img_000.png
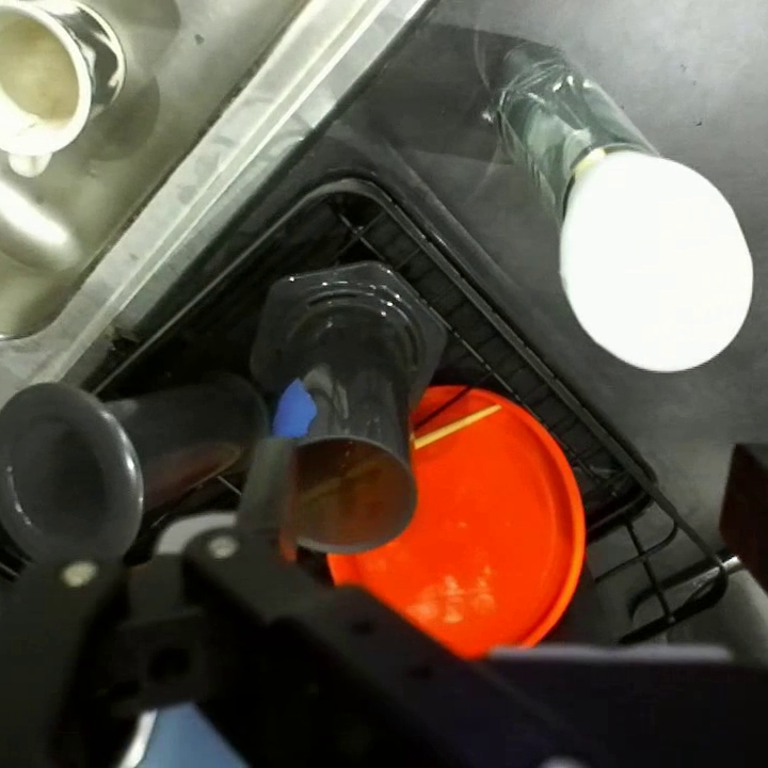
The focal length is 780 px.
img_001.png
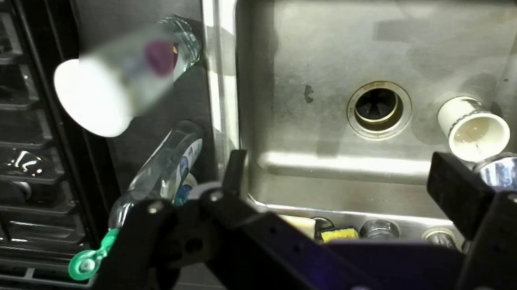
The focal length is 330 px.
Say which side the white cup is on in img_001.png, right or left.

Right

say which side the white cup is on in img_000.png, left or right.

Left

